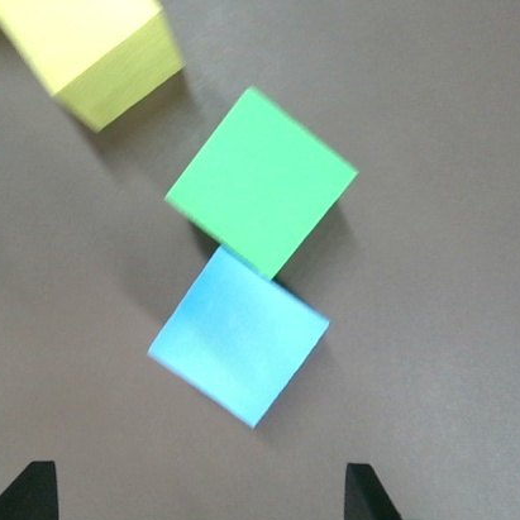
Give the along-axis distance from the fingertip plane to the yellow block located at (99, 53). About 65 millimetres.
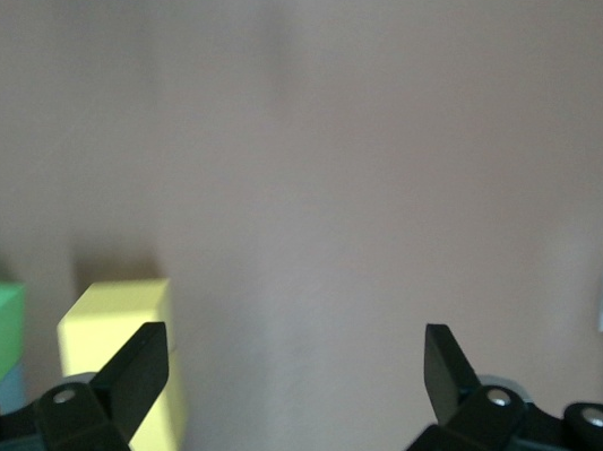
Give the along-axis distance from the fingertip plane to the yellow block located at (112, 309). About 139 millimetres.
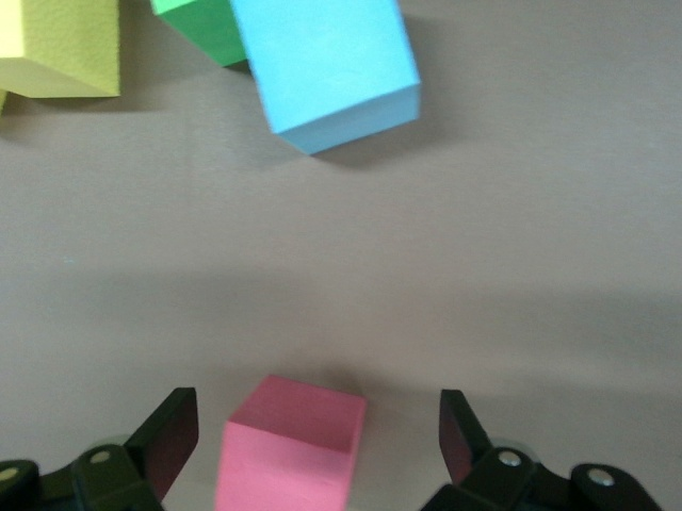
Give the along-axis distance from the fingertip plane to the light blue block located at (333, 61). About 8 millimetres.
